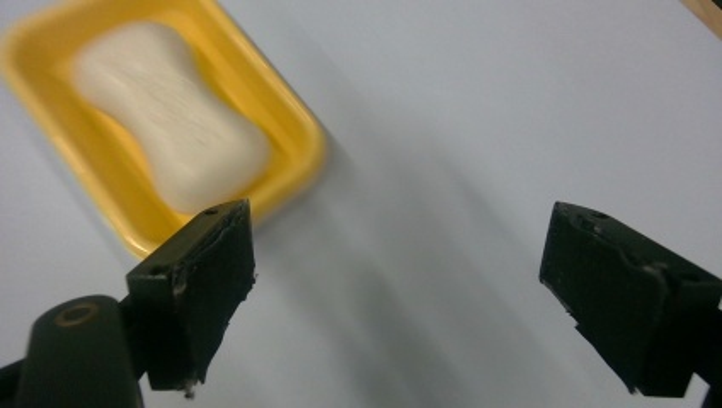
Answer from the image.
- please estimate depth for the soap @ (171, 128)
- about 150 millimeters
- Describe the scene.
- A yellow tray holding a white, soap-like bar sits on a pale grey surface at the upper left. Two dark gripper fingers reach in from the lower left and right, with empty surface between them. The tray looks a little blurry, and soft shadows fall across the surface.
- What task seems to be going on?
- The gripper seems to be either reaching for or moving away from a white bar in a yellow tray.
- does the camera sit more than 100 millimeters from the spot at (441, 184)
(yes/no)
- yes
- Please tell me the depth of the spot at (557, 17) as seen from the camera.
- about 254 millimeters
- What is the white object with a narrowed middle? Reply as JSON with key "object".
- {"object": "bar of soap"}
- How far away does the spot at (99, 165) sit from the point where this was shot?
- about 158 millimeters
